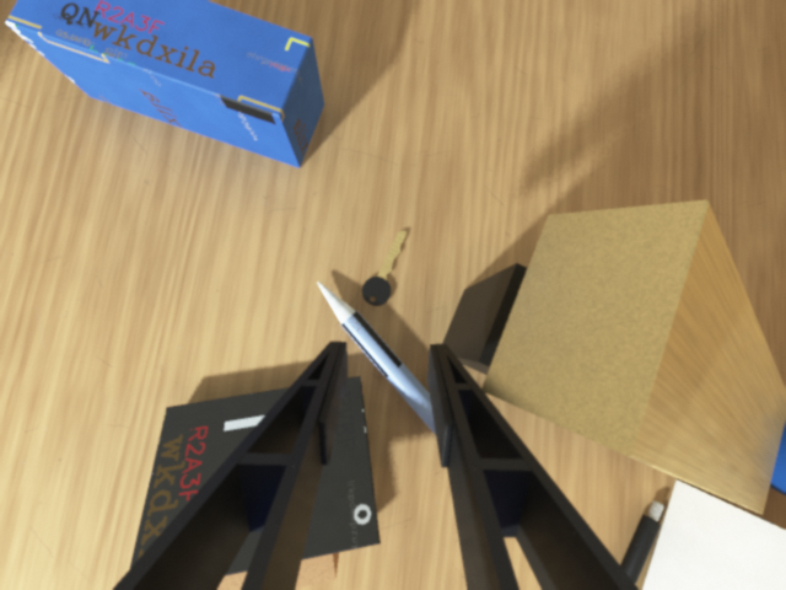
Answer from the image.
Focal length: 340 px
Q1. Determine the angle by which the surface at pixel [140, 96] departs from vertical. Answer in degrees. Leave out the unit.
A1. 0

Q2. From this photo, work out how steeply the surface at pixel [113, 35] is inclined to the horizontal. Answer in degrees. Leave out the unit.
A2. 0

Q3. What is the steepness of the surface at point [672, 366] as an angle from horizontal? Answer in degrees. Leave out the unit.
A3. 32

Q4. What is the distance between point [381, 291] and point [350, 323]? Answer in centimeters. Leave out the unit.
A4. 2.9

